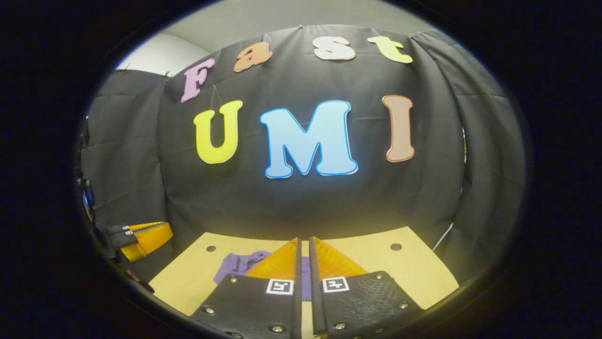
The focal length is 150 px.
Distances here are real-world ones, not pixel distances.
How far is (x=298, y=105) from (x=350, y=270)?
616 millimetres

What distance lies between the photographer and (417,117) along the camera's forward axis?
0.492 metres

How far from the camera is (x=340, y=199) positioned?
0.587 m

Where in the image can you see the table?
[414,276]

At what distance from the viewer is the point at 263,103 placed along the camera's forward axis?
1.911ft

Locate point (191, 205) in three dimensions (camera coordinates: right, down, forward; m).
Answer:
(-0.647, 0.217, 0.698)

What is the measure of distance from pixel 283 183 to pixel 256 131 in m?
0.273

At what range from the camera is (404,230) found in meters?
0.596

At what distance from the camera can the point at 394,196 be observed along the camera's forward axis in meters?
0.571

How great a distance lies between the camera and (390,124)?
510 millimetres

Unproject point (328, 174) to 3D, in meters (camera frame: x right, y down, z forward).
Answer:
(0.101, 0.007, 0.556)

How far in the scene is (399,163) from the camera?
1.757 ft

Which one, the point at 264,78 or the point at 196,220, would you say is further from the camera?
the point at 196,220

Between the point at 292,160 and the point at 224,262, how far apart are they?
0.555 meters

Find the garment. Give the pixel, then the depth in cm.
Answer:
[240, 264], 46.1 cm

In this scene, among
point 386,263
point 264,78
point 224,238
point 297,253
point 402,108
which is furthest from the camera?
point 224,238

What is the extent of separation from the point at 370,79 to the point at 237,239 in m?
1.071

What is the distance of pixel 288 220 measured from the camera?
2.075 ft

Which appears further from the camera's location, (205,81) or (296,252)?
(205,81)
